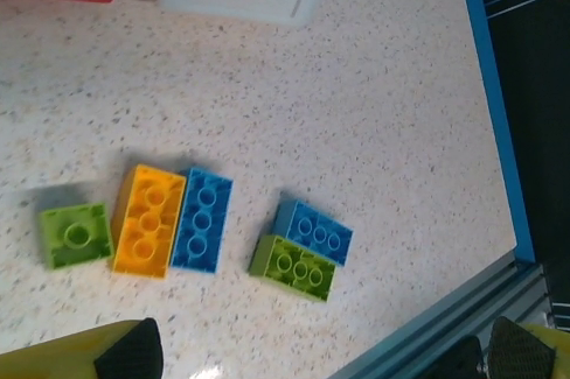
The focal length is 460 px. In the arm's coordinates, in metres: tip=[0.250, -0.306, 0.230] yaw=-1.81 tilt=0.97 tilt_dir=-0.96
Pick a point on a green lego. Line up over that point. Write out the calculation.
Green lego: at (75, 233)
Going straight down, the gripper lands at: (56, 293)
Gap right in the picture: about 0.001 m
Gap up in the picture: about 0.032 m
Picture right, in the arm's axes = (cos(yaw), sin(yaw)) = (cos(-1.81), sin(-1.81)) = (-0.237, -0.972)
Picture up, in the arm's axes = (-sin(yaw), cos(yaw)) = (0.972, -0.237)
Move = gap right * picture right + gap up * picture up = 0.001 * (-0.237, -0.972) + 0.032 * (0.972, -0.237) = (0.031, -0.009) m
New position = tip + move = (0.250, -0.306) + (0.031, -0.009) = (0.281, -0.315) m
Length of the move = sqrt(0.031^2 + (-0.009)^2) = 0.032 m
Lined up before the move (within 0.02 m)? 0.032 >= 0.02, so no
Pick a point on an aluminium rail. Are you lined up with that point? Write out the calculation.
Aluminium rail: at (414, 355)
Going straight down, the gripper lands at: (56, 293)
Gap right in the picture: about 0.324 m
Gap up in the picture: about -0.069 m
Picture right, in the arm's axes = (cos(yaw), sin(yaw)) = (cos(-1.81), sin(-1.81)) = (-0.237, -0.972)
Picture up, in the arm's axes = (-sin(yaw), cos(yaw)) = (0.972, -0.237)
Move = gap right * picture right + gap up * picture up = 0.324 * (-0.237, -0.972) + (-0.069) * (0.972, -0.237) = (-0.144, -0.299) m
New position = tip + move = (0.250, -0.306) + (-0.144, -0.299) = (0.106, -0.605) m
Length of the move = sqrt((-0.144)^2 + (-0.299)^2) = 0.332 m
Lined up (within 0.02 m)? 0.332 >= 0.02, so no
